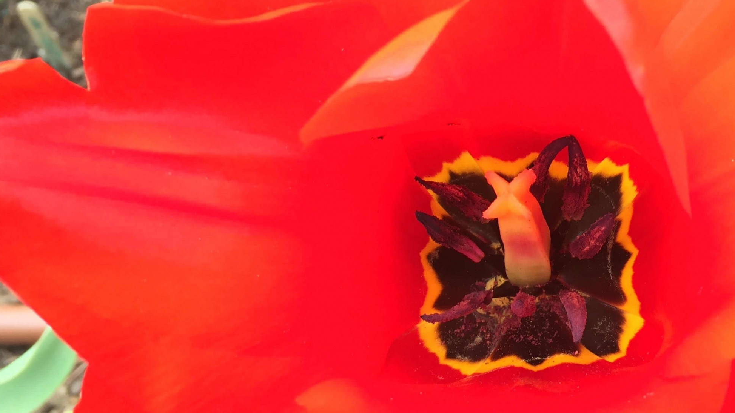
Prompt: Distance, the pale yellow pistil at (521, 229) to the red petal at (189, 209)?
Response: It's about 0.042m.

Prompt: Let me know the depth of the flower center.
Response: Estimated at 0.190m.

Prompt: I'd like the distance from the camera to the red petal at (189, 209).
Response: It's roughly 0.164m from the lens.

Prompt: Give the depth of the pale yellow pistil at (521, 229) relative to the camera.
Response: 0.181m or so.

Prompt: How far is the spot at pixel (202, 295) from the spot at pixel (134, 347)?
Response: I get 0.009m.

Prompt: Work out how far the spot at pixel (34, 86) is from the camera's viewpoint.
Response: Approximately 0.158m.

